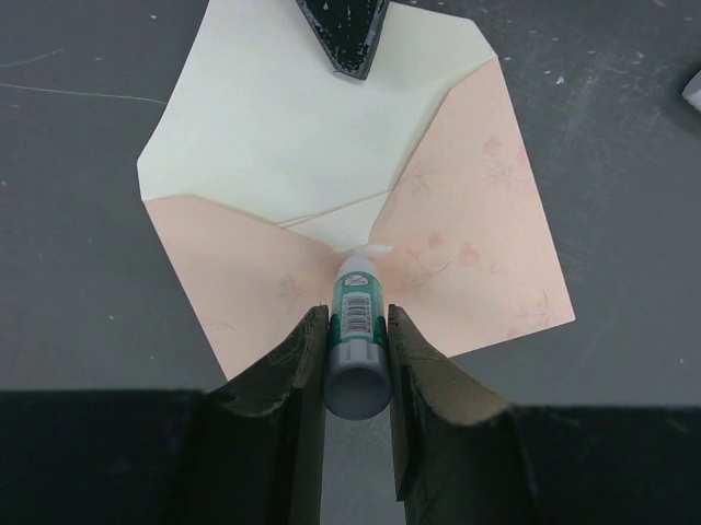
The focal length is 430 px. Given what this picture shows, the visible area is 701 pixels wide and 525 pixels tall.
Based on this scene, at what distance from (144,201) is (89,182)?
0.093 feet

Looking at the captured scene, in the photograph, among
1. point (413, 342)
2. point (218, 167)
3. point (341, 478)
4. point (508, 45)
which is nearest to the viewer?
point (413, 342)

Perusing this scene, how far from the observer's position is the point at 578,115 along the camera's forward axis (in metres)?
0.17

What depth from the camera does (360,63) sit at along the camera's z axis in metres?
0.16

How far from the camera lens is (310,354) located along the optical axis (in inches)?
4.23

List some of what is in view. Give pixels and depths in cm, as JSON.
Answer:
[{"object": "envelope", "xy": [471, 240], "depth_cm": 18.0}, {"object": "white-and-green glue stick", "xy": [357, 313], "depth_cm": 13.7}]

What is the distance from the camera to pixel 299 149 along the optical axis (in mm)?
180

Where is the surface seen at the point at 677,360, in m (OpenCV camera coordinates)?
(0.137, 0.041, 0.180)

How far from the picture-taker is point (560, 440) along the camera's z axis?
3.9 centimetres

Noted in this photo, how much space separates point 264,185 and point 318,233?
0.03m

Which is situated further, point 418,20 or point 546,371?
point 546,371

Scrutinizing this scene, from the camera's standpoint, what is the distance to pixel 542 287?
18.0cm

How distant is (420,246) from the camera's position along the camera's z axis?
7.20 inches

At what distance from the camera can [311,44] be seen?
0.17 m

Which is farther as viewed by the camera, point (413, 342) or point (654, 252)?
point (654, 252)

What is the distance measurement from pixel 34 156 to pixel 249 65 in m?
0.11

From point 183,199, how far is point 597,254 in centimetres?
18.0

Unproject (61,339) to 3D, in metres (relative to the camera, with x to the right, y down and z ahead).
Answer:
(-0.150, 0.039, 0.216)
